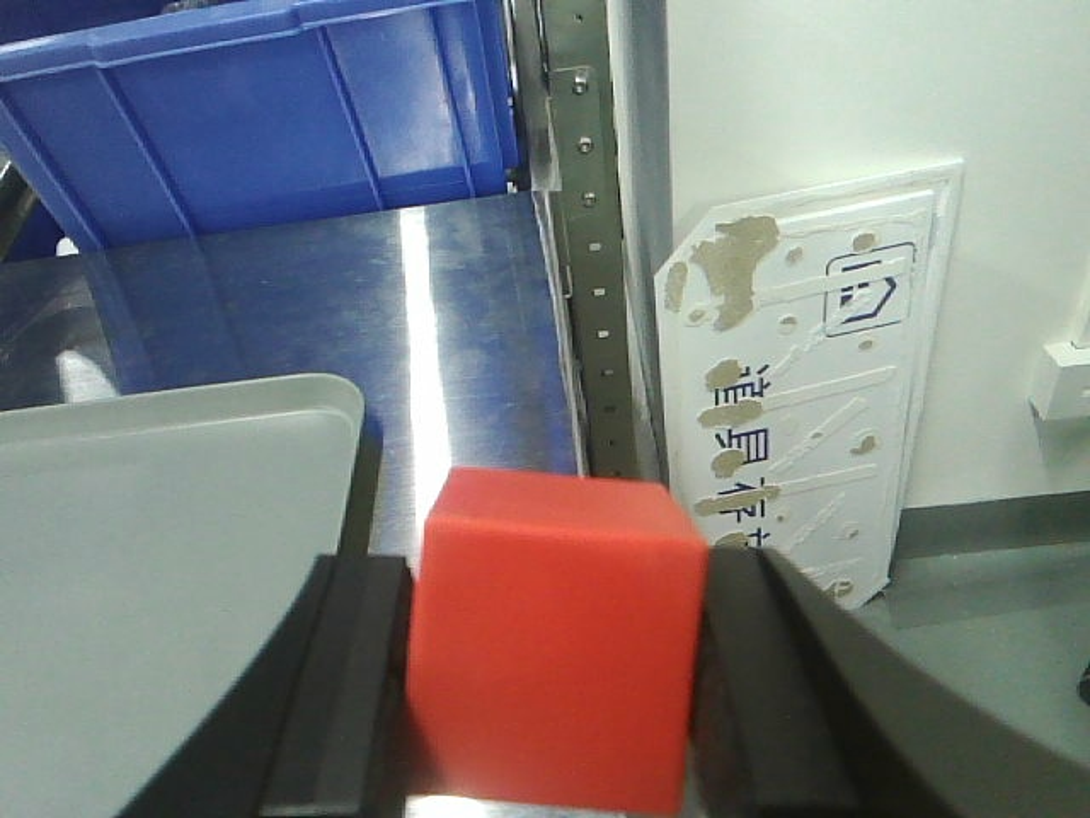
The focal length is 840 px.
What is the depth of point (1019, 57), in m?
0.779
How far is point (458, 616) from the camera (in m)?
0.093
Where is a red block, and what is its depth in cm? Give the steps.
Position in the image: (557, 597)
Endpoints: (411, 625), (694, 653)
Size in pixels = sqrt((694 - 411)^2 + (653 - 625)^2) = 284 px
True size ≈ 3.2 cm
Distance = focal length * true size / size in pixels = 840 * 3.2 / 284 = 9.5 cm
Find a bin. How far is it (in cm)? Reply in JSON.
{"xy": [154, 126], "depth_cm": 54.9}
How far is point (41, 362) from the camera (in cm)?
48.9
